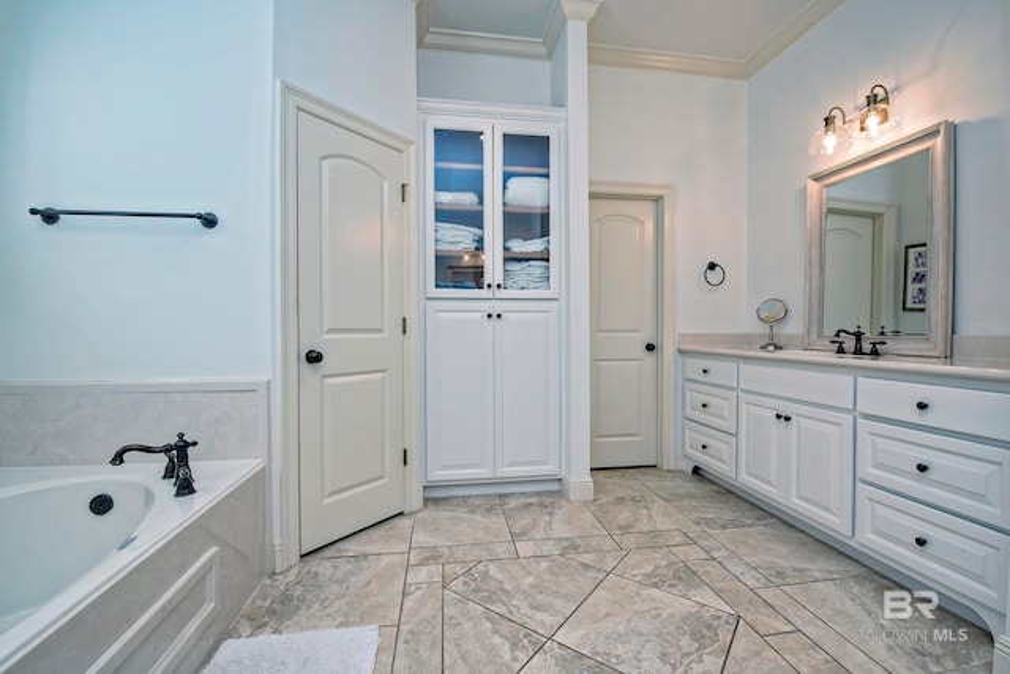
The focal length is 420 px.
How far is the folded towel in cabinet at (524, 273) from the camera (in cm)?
252.0
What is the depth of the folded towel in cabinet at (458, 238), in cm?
245.5
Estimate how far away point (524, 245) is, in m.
2.539
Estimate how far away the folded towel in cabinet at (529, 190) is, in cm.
253.1
